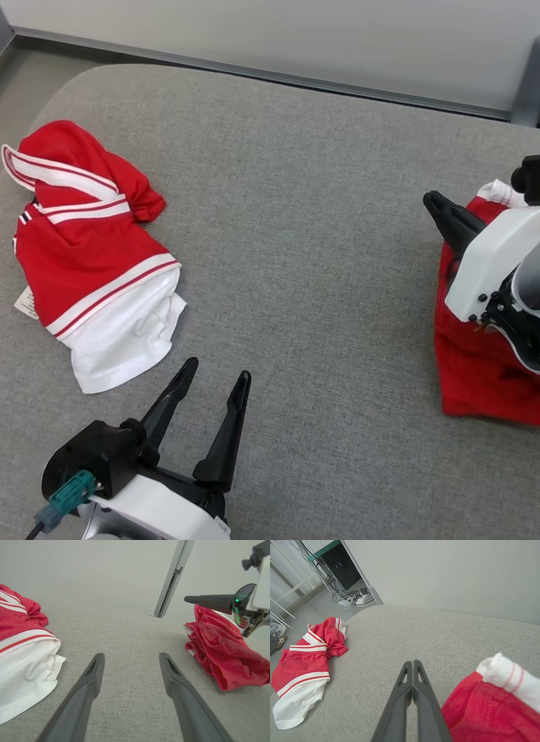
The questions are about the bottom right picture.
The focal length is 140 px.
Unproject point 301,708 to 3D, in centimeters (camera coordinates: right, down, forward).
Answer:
(-19.2, 12.6, 25.9)

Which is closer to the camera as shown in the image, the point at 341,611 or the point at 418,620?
the point at 418,620

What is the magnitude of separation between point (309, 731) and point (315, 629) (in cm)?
22.3

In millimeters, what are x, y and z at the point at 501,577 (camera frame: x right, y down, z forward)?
(307, -202, 427)

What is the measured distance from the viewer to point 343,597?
5.091ft

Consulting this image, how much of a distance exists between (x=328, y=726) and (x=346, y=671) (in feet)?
0.334

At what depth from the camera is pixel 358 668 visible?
0.286m

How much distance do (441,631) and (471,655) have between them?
0.276 ft

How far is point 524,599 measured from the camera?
16.77 inches

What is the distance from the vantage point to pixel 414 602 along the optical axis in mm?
804

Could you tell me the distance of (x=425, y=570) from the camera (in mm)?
592

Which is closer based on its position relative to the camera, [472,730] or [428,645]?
[472,730]

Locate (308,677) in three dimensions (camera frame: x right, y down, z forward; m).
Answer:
(-0.184, 0.070, 0.269)

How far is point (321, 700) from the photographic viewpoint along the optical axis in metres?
0.264

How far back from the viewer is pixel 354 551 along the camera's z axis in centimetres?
77.9

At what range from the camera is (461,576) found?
1.679 ft

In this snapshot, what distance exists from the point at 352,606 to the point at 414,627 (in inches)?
51.67

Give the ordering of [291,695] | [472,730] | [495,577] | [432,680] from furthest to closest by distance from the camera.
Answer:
[495,577], [291,695], [432,680], [472,730]

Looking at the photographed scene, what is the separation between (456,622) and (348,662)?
0.825 feet

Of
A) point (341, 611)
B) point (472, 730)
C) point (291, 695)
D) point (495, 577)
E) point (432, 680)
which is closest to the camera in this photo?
point (472, 730)

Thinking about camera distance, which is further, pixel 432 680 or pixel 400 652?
pixel 400 652

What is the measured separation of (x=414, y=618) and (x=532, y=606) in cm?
39.4

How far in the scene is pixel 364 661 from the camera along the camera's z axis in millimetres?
296
